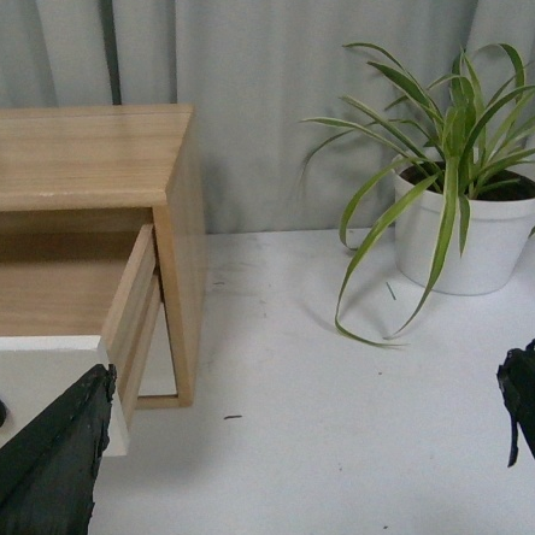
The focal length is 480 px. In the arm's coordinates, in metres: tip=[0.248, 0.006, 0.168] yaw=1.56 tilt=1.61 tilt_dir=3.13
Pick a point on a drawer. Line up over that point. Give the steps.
Drawer: at (7, 313)
Going straight down, the gripper lands: below the picture
Gap right in the picture ≈ -0.186 m
Gap up in the picture ≈ 0.212 m
Picture right, in the arm's axes = (cos(yaw), sin(yaw)) = (cos(1.56), sin(1.56)) = (0.011, 1.000)
Picture up, in the arm's axes = (-sin(yaw), cos(yaw)) = (-1.000, 0.011)
Move = gap right × picture right + gap up × picture up = -0.186 × (0.011, 1.000) + 0.212 × (-1.000, 0.011) = (-0.214, -0.184) m
New position = tip + move = (0.248, 0.006) + (-0.214, -0.184) = (0.034, -0.178) m
Length of the move = √((-0.214)² + (-0.184)²) = 0.282 m
Lined up before the move (within 0.02 m)? 0.282 ≥ 0.02, so no
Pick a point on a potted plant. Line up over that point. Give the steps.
Potted plant: at (448, 195)
Going straight down, the gripper lands: below the picture
Gap right in the picture ≈ 0.194 m
Gap up in the picture ≈ 0.382 m
Picture right, in the arm's axes = (cos(yaw), sin(yaw)) = (cos(1.56), sin(1.56)) = (0.011, 1.000)
Picture up, in the arm's axes = (-sin(yaw), cos(yaw)) = (-1.000, 0.011)
Move = gap right × picture right + gap up × picture up = 0.194 × (0.011, 1.000) + 0.382 × (-1.000, 0.011) = (-0.380, 0.198) m
New position = tip + move = (0.248, 0.006) + (-0.380, 0.198) = (-0.132, 0.204) m
Length of the move = √((-0.380)² + 0.198²) = 0.428 m
Lined up before the move (within 0.02 m)? 0.428 ≥ 0.02, so no
